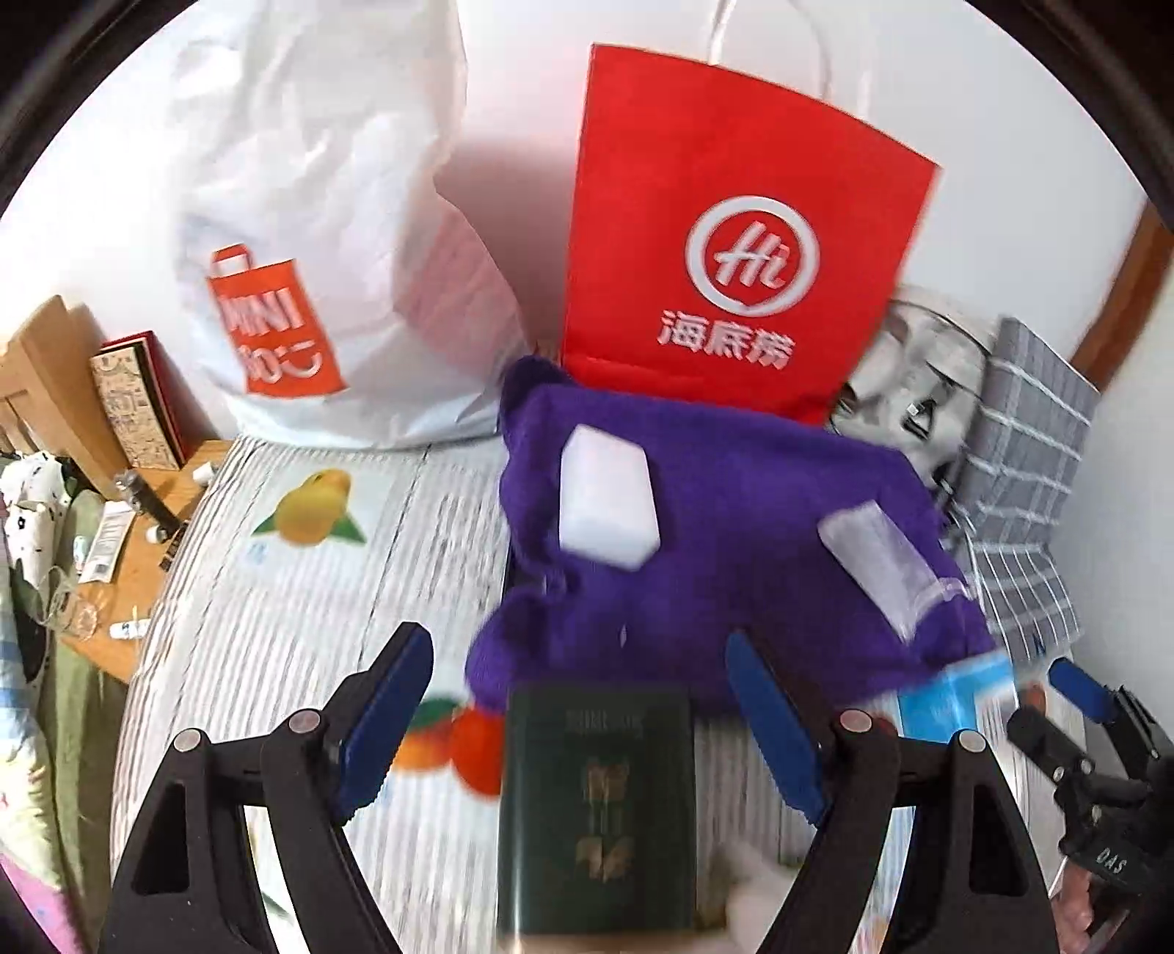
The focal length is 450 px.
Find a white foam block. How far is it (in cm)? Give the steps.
Location: (605, 488)
Endpoints: (560, 496), (653, 499)
Size in pixels = √((653 - 560)² + (499 - 496)²) = 93 px
Actual size ≈ 5.6 cm
Distance from the camera = focal length × actual size / size in pixels = 450 × 5.6 / 93 = 27.1 cm
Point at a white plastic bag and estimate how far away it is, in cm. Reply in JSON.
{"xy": [356, 316], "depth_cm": 18.8}
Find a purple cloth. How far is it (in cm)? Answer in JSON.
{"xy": [743, 485], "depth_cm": 32.7}
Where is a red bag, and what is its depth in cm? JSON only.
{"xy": [743, 220], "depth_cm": 21.6}
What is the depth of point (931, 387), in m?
0.296
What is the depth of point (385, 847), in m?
0.167
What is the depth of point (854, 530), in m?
0.299
